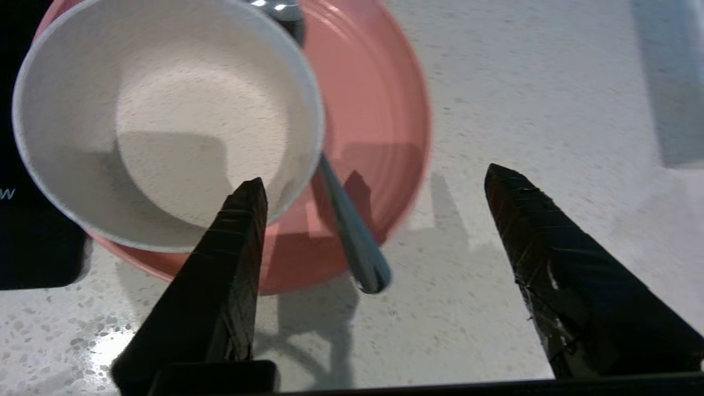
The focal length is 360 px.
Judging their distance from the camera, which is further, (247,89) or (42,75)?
(247,89)

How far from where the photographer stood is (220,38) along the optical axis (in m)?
0.180

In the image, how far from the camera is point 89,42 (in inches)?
6.19

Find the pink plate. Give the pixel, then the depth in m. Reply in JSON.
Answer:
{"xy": [374, 137], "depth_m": 0.227}

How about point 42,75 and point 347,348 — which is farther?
point 347,348

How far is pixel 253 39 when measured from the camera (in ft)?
0.576

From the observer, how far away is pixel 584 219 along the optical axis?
0.954ft

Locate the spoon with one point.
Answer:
[352, 236]

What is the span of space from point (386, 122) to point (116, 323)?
0.186 m

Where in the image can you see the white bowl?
(165,120)

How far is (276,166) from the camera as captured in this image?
20.2 centimetres

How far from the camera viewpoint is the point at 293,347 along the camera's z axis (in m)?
0.199

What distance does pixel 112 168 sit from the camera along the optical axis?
0.180 m

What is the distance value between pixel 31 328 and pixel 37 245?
1.57 inches

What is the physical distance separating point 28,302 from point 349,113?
194mm

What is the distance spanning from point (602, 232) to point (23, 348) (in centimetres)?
38.6

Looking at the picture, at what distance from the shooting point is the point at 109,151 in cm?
18.1

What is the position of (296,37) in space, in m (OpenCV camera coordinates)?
(-0.034, -0.102, 0.222)

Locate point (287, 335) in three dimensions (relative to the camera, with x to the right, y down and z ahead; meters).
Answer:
(-0.035, 0.075, 0.200)
